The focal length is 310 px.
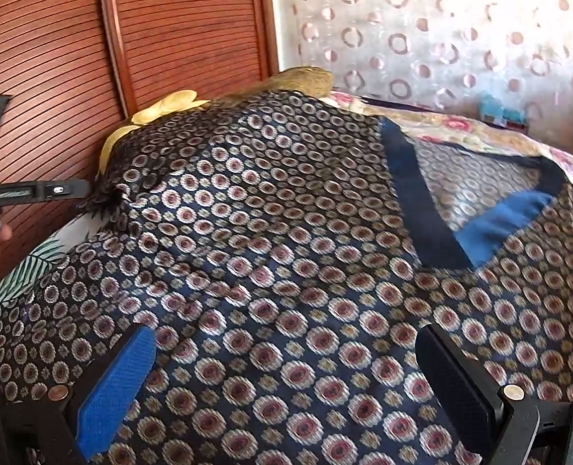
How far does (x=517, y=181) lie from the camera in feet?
0.84

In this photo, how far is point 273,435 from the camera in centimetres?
12.5

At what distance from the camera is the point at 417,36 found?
1.56 meters

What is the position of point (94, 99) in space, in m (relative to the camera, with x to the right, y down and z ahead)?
(-0.530, -0.374, 0.708)

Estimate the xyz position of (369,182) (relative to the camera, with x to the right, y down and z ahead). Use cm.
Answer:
(7.6, -4.6, 28.2)

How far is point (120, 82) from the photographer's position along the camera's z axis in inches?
29.48

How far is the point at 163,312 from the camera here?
0.18m

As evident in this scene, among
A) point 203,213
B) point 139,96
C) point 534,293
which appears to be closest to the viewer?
point 534,293

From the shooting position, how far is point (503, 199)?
23.8 cm

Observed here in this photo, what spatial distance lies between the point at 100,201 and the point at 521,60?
2104 millimetres

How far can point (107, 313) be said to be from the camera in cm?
18.5

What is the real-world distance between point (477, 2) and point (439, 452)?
210.1cm

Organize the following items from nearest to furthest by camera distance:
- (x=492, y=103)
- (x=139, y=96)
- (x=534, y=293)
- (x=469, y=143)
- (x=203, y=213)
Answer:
(x=534, y=293)
(x=203, y=213)
(x=139, y=96)
(x=469, y=143)
(x=492, y=103)

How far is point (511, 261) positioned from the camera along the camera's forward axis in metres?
0.19

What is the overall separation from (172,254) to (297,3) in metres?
2.27

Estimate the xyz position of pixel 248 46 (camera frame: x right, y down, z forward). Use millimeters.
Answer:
(-160, -783, 1167)

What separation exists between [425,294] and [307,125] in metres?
0.24

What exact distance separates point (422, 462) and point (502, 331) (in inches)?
3.62

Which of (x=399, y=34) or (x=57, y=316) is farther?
(x=399, y=34)

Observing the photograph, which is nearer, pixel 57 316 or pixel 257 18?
pixel 57 316

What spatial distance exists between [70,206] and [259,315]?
841 mm

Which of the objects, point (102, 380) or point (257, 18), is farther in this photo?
point (257, 18)

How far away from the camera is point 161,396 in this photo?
0.14 metres
